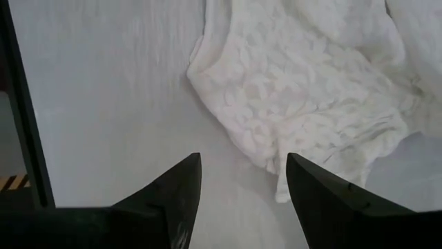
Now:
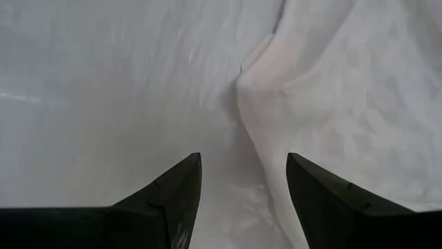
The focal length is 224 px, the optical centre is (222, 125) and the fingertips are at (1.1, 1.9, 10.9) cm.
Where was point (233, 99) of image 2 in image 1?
[189, 82]
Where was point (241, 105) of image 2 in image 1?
[196, 87]
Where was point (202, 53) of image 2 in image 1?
[163, 57]
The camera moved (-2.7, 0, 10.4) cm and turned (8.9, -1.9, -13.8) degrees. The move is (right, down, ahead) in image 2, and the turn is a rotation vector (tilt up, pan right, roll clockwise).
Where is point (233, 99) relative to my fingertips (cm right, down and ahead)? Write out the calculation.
Same point in image 1: (189, 82)
Lens distortion: small
Corrected for the turn = (189, 82) rotated by (-8.9, 1.9, 13.8) degrees = (204, 112)
Shift in x = 204 − 233 = -29 px
Pixels from centre = 204 − 222 = -18 px
Depth = (focal length × move right − pixels from centre × move ahead) / shift = (224 × (-2.7) − (-18) × 10.4) / (-29) = (-604.8 − (-187.2)) / (-29) = -417.6 / (-29) = 14.4 cm
Right of the camera = (x − centre x) × depth / focal length = (233 − 222) × 14.4 / 224 = 0.7 cm
Down from the camera = (y − centre y) × depth / focal length = (99 − 125) × 14.4 / 224 = -1.7 cm
Offset = (right, down, depth) − fingertips = (0.7, -1.7, 14.4) − (1.1, 1.9, 10.9) = (-0.4, -3.6, 3.5) cm
Between the fingers? no
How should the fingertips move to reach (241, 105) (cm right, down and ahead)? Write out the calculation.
Same point in image 1: (196, 87)
Lens distortion: small
Corrected for the turn = (196, 87) rotated by (-8.9, 1.9, 13.8) degrees = (209, 118)
Shift in x = 209 − 241 = -32 px
Pixels from centre = 209 − 222 = -13 px
Depth = (focal length × move right − pixels from centre × move ahead) / shift = (224 × (-2.7) − (-13) × 10.4) / (-32) = (-604.8 − (-135.2)) / (-32) = -469.6 / (-32) = 14.7 cm
Right of the camera = (x − centre x) × depth / focal length = (241 − 222) × 14.7 / 224 = 1.2 cm
Down from the camera = (y − centre y) × depth / focal length = (105 − 125) × 14.7 / 224 = -1.3 cm
Offset = (right, down, depth) − fingertips = (1.2, -1.3, 14.7) − (1.1, 1.9, 10.9) = (0.1, -3.2, 3.8) cm
Between the fingers? no
